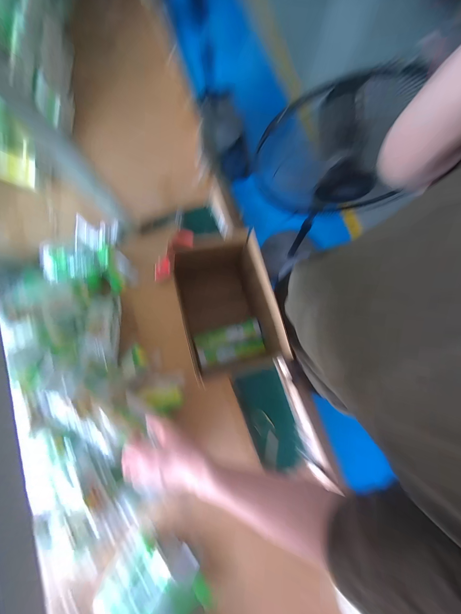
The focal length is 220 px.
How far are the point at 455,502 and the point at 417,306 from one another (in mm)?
151

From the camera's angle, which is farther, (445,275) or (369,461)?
(369,461)

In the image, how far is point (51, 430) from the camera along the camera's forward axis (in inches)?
17.27

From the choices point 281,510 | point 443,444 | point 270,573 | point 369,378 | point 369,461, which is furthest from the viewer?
point 270,573

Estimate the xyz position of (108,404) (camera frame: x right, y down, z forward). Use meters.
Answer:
(-0.250, 0.201, 0.460)

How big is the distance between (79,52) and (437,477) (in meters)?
1.405

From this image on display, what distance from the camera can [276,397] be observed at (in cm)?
65.5

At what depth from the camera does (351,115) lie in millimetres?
445

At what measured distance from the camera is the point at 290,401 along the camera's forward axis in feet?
1.885

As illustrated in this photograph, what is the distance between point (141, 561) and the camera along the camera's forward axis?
501 mm

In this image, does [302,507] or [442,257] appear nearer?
[442,257]

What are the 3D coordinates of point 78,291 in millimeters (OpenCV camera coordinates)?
(-383, -39, 566)

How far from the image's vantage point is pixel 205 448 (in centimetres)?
53.4

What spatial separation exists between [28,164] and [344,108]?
0.842 m

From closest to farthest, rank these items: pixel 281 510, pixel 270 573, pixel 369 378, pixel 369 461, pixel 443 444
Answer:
pixel 443 444 < pixel 369 378 < pixel 281 510 < pixel 369 461 < pixel 270 573

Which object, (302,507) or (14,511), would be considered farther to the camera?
(302,507)

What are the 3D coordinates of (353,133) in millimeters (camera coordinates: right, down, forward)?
(266, -374, 486)

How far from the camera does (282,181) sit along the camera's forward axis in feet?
2.056

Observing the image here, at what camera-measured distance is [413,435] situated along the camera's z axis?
0.198 metres

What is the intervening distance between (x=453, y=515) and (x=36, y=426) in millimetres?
601

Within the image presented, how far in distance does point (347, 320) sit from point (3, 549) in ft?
1.247

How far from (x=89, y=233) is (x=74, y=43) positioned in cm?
77.0

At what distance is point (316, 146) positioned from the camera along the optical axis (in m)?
0.521
